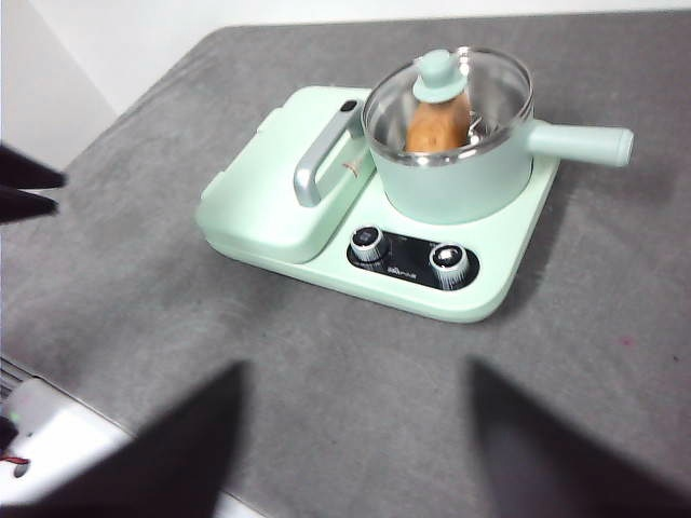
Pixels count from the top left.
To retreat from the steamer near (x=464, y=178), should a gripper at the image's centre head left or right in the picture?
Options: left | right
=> left
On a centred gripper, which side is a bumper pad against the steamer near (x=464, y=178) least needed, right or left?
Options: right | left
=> left
